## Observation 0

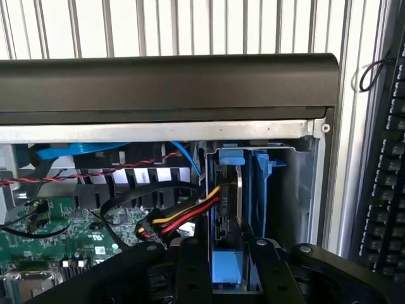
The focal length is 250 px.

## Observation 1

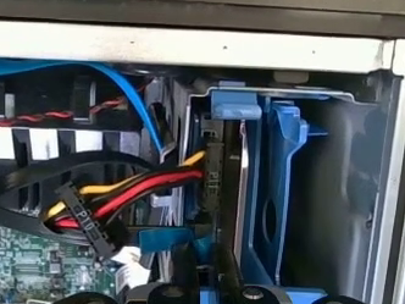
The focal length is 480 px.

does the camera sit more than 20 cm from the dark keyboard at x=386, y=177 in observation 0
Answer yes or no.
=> yes
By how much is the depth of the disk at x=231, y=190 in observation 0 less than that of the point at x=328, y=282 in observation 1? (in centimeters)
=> 4.0
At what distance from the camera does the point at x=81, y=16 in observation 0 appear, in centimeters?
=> 29.4
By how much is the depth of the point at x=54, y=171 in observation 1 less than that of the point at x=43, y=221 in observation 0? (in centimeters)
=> 11.0
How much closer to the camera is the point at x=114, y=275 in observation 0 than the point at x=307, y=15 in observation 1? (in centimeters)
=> 6.7
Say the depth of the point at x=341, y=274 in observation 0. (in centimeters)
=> 8.6
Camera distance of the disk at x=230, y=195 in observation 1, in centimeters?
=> 18.1
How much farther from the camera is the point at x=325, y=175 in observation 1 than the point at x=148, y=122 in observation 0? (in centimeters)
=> 7.6
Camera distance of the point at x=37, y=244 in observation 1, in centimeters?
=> 31.2
